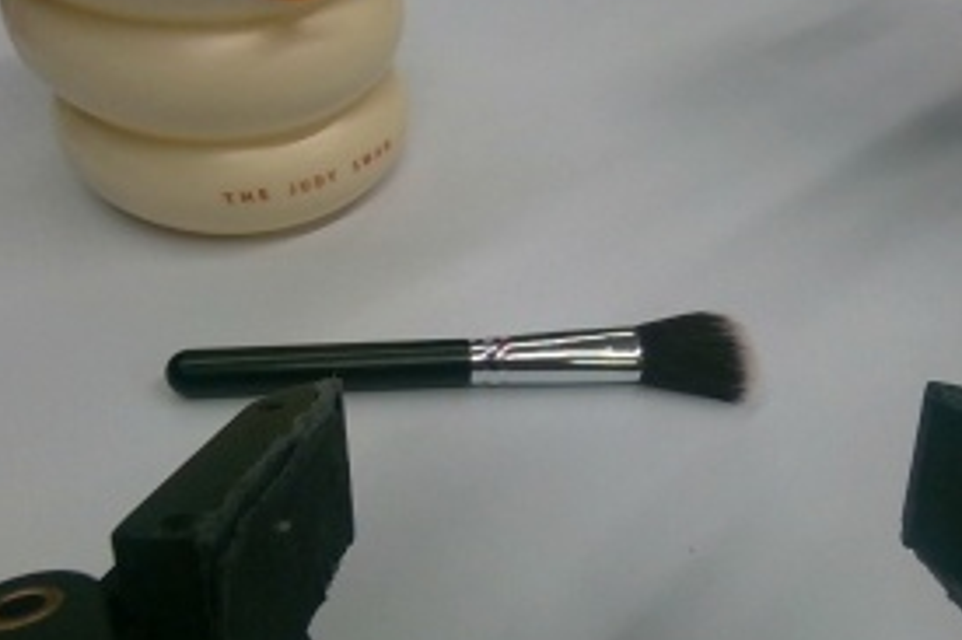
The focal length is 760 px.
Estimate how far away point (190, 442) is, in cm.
18.3
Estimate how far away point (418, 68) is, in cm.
29.6
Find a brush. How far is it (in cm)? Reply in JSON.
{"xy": [680, 351], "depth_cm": 20.9}
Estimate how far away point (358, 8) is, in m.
0.196
